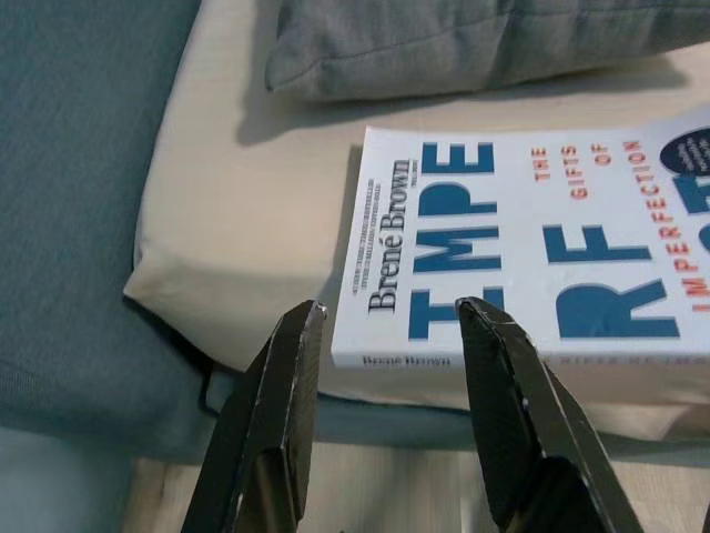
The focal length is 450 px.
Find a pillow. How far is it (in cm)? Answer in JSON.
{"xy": [363, 49], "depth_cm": 23.6}
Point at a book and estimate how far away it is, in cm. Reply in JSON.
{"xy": [578, 230], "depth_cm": 22.3}
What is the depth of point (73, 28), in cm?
24.3
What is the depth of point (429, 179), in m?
0.248
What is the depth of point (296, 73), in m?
0.240
